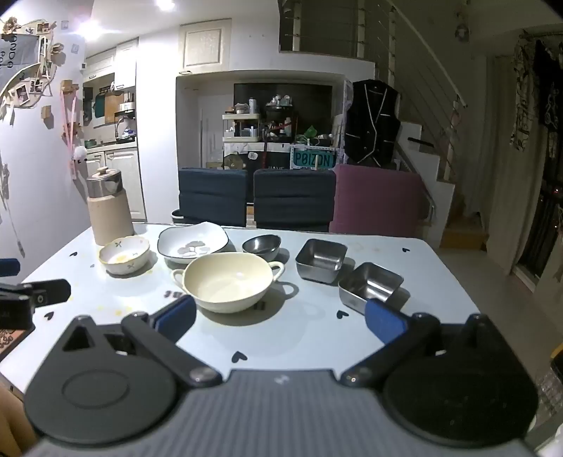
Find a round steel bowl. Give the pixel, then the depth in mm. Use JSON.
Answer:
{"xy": [262, 245], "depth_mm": 656}

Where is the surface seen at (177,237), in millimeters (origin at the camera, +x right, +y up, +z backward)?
(-296, 4, -693)

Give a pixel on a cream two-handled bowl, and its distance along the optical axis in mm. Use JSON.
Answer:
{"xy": [227, 281], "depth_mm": 545}

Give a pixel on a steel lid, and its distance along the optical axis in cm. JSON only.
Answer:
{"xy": [105, 186], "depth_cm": 60.3}

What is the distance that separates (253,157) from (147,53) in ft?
4.728

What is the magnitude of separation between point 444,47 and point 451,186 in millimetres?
1373

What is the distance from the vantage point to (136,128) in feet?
6.457

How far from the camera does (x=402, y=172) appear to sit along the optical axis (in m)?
1.912

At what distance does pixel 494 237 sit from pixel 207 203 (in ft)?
9.373

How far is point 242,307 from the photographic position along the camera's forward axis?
0.440 metres

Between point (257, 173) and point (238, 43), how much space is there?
4.530ft

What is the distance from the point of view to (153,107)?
1.883m

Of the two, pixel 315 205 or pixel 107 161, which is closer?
pixel 315 205

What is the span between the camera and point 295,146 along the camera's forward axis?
6.835 feet

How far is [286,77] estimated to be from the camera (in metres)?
2.000

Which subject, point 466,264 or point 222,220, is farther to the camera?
point 466,264

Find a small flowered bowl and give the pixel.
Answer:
(124, 258)

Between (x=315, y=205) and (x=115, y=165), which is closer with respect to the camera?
(x=315, y=205)

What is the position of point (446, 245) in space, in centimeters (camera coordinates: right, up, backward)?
(172.3, -6.4, -235.3)

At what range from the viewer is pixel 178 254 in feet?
2.124

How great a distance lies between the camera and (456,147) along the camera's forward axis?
76.58 inches
